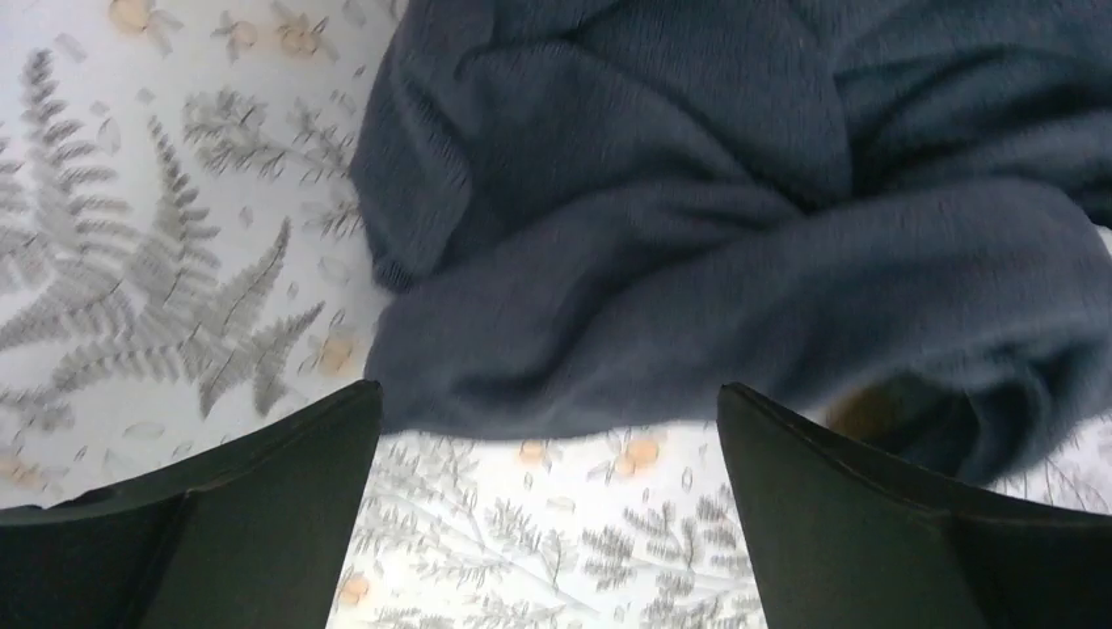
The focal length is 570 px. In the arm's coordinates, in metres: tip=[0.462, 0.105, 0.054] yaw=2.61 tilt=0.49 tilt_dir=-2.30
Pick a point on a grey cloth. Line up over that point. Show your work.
Grey cloth: at (762, 193)
Where the gripper would land: (544, 371)
Gap right in the picture ≈ 0.059 m
Gap up in the picture ≈ 0.049 m
Picture right, in the arm's axes = (cos(yaw), sin(yaw)) = (cos(2.61), sin(2.61)) = (-0.862, 0.507)
Picture up, in the arm's axes = (-sin(yaw), cos(yaw)) = (-0.507, -0.862)
Move = gap right × picture right + gap up × picture up = 0.059 × (-0.862, 0.507) + 0.049 × (-0.507, -0.862) = (-0.076, -0.012) m
Goal = tip + move = (0.462, 0.105) + (-0.076, -0.012) = (0.386, 0.093) m
Length of the move = √((-0.076)² + (-0.012)²) = 0.077 m
Lined up before the move (within 0.02 m)? 0.077 ≥ 0.02, so no
